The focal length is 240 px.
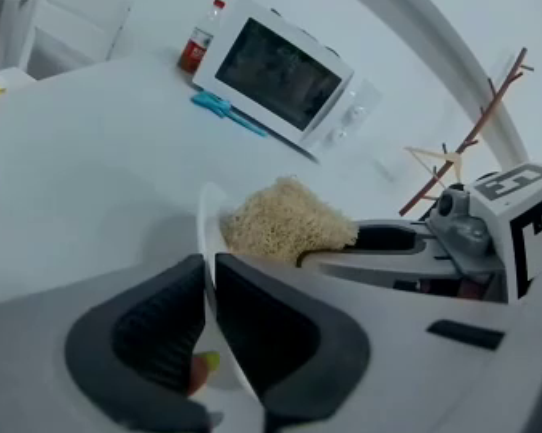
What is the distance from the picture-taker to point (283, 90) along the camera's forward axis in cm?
52.2

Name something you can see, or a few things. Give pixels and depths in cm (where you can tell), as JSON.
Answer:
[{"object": "scrubber", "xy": [283, 217], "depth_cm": 18.1}, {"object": "plate", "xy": [210, 220]}]

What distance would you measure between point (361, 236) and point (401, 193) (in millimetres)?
1398

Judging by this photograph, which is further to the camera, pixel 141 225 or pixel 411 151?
pixel 411 151

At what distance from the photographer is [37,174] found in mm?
142

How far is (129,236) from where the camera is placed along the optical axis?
0.180 m

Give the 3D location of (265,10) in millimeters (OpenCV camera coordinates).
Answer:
(12, -429, 397)

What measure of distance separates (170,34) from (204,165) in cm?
80.8

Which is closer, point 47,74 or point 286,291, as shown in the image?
point 286,291

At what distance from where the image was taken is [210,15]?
1.587 ft

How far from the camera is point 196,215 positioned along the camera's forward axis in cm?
25.2

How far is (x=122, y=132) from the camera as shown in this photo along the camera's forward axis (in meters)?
0.247

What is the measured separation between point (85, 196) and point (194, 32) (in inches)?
23.08

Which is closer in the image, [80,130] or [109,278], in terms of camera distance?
[109,278]

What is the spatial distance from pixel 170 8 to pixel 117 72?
25.09 inches

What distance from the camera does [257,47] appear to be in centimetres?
44.8

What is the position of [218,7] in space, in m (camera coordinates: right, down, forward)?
(-0.113, -0.550, 0.474)

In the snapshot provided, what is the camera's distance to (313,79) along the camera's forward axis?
511 millimetres
